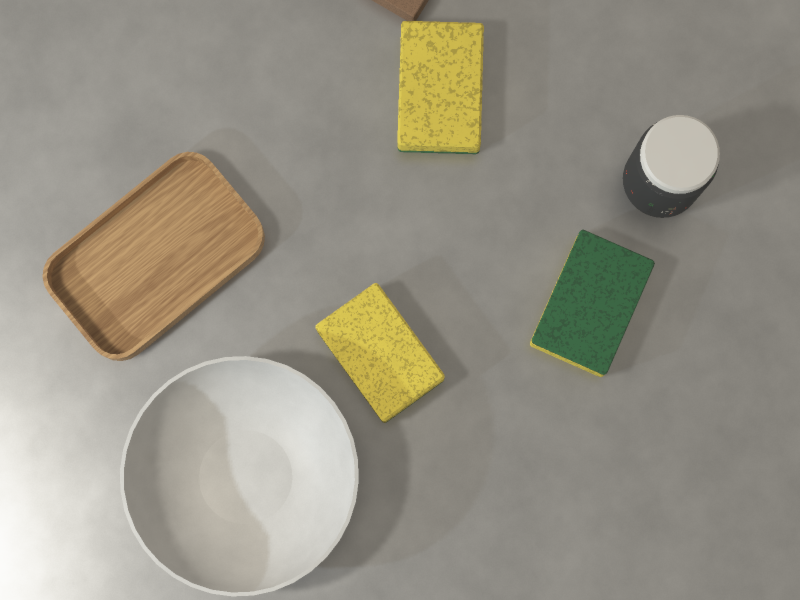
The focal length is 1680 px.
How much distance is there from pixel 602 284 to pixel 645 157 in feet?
0.394

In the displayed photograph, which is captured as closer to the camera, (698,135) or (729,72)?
(698,135)

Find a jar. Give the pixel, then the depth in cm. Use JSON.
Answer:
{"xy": [671, 166], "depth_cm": 128.2}

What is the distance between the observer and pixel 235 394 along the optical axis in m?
1.351

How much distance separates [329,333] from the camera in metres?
1.345

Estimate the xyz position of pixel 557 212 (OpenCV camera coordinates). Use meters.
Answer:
(0.130, -0.072, 1.386)

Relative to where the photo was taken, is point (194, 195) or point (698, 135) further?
point (194, 195)

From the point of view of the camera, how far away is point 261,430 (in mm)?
1360

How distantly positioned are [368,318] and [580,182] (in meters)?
0.212

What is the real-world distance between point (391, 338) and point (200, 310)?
0.532ft

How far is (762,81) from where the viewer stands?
1400mm

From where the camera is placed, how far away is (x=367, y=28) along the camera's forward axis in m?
1.409

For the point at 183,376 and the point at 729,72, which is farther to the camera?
the point at 729,72

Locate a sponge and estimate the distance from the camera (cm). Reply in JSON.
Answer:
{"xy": [592, 303], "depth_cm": 134.8}

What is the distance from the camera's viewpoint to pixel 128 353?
4.440ft

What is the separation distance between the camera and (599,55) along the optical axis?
140.4cm

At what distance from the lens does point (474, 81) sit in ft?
4.502

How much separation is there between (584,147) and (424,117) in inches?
5.42

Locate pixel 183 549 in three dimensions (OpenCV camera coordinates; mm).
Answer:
(-172, 198, 1328)
